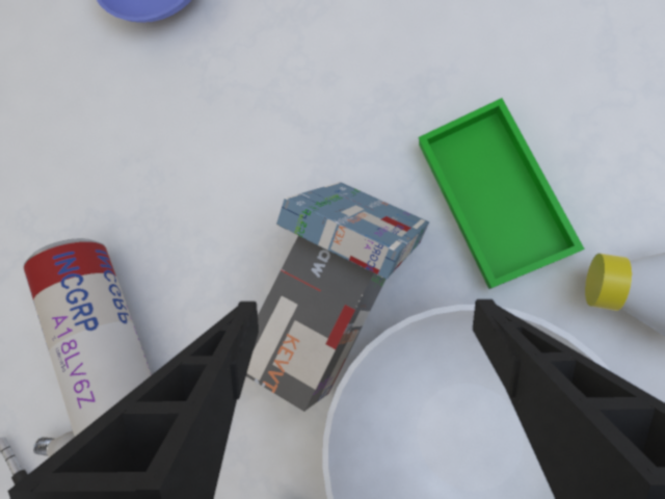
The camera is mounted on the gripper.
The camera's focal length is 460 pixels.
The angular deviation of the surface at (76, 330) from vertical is 69°.
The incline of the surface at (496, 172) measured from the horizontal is 0°.
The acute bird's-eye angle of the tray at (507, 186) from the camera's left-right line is 68°.
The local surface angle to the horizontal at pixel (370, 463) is 51°.
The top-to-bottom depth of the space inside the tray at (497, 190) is 1.1 centimetres.
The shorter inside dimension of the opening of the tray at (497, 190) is 4.9 centimetres.
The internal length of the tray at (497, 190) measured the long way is 9.9 centimetres.
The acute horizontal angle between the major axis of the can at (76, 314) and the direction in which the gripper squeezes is 65°.
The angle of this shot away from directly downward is 15°.
